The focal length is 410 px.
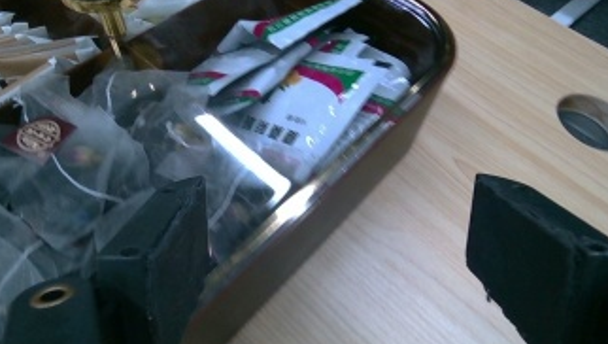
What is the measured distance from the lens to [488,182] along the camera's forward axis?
91 millimetres

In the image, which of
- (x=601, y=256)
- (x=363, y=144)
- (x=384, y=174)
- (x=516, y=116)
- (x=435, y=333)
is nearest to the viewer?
(x=601, y=256)

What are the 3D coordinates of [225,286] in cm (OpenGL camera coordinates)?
(-2.1, -3.1, -11.2)

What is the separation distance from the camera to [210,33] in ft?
0.735

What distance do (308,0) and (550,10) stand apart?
1583 millimetres

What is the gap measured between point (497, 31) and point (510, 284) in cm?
29.1

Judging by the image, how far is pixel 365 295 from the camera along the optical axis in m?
0.194

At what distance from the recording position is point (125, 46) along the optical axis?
195mm

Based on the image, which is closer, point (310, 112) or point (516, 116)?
point (310, 112)

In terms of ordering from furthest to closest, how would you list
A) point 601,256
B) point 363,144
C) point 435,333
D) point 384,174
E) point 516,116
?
point 516,116
point 384,174
point 435,333
point 363,144
point 601,256

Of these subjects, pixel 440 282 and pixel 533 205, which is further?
pixel 440 282

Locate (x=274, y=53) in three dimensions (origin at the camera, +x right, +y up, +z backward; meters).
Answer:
(-0.015, 0.060, -0.210)

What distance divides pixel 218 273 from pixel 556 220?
8.2 centimetres

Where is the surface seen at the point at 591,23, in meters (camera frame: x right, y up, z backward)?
(1.019, 0.525, -1.442)

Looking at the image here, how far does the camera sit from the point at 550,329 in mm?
72

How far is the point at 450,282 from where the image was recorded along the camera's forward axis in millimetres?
201

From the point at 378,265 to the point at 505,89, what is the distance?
0.539 feet

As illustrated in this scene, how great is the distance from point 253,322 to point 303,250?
0.128 ft

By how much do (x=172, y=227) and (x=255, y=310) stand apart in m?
0.116

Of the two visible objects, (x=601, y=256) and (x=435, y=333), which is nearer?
(x=601, y=256)

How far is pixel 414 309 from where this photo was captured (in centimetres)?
19.2

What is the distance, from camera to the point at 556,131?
264mm

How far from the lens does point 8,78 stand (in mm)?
192
